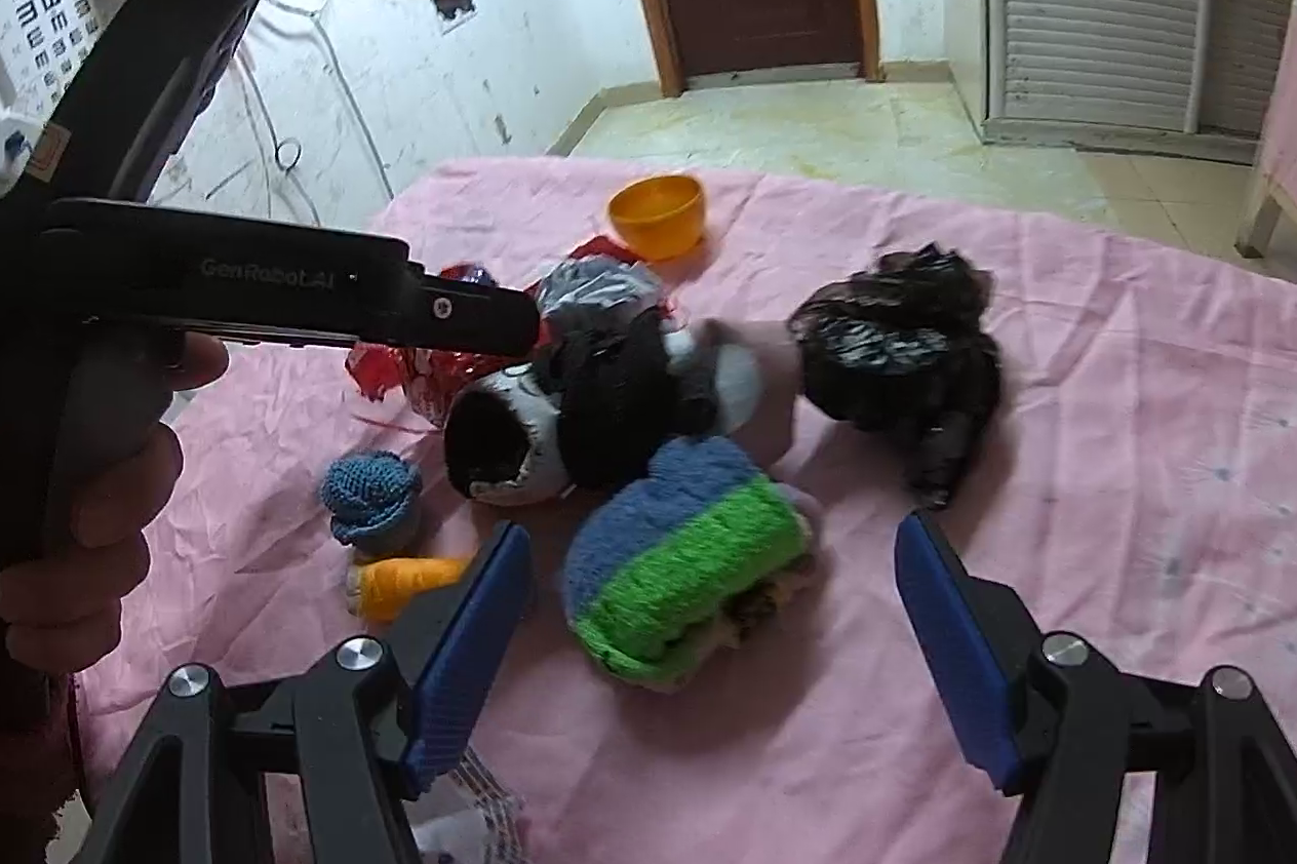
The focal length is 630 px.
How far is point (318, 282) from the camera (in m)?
0.106
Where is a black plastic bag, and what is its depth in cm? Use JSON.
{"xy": [900, 360], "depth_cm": 15.2}
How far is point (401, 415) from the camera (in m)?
0.219
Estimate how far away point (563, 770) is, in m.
0.122
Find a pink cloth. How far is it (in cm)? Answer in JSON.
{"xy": [1214, 458], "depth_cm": 14.1}
